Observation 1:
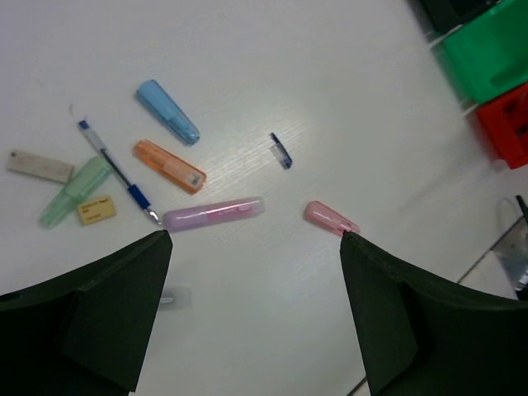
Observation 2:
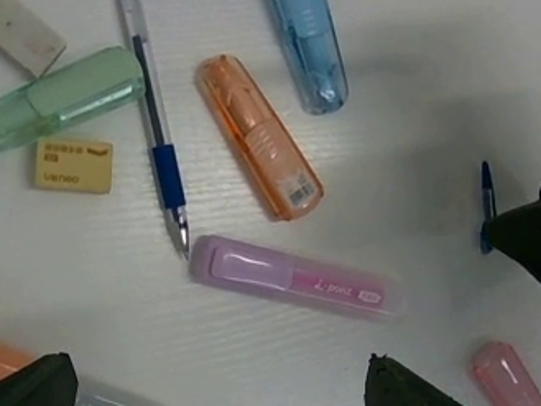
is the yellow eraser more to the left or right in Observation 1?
Left
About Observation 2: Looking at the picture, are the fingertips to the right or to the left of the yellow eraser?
Right
